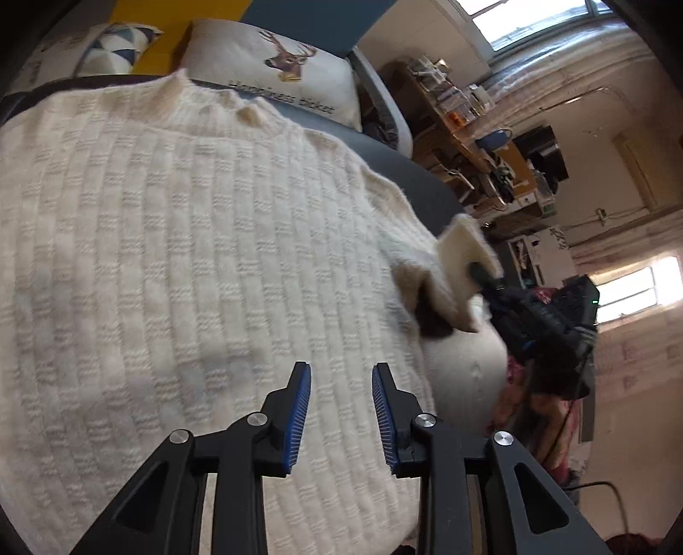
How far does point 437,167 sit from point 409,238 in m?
0.902

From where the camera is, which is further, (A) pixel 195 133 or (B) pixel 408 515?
(B) pixel 408 515

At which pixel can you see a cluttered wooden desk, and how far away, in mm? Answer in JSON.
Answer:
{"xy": [461, 124], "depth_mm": 926}

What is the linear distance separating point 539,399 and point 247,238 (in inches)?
10.83

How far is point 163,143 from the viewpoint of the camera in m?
0.140

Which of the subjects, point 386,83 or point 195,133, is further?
point 386,83

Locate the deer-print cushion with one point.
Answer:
(282, 68)

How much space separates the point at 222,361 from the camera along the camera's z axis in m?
0.148

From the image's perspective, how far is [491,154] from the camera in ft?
4.347

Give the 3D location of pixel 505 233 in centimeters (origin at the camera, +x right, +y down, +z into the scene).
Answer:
(165.5, -65.9, 222.0)

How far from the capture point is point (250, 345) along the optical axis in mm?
164

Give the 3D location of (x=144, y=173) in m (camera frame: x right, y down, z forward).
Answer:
(-0.136, -0.086, 0.129)

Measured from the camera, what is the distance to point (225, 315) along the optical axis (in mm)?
158

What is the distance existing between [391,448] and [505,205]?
178.3cm

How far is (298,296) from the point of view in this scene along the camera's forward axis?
7.78 inches

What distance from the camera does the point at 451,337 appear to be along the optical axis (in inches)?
13.46

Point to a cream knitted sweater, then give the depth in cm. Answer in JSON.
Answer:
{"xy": [179, 265], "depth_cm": 14.2}

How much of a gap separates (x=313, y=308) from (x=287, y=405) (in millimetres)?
116

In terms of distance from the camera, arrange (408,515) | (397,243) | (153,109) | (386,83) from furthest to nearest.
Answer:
1. (386,83)
2. (397,243)
3. (408,515)
4. (153,109)

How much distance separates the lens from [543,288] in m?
1.917
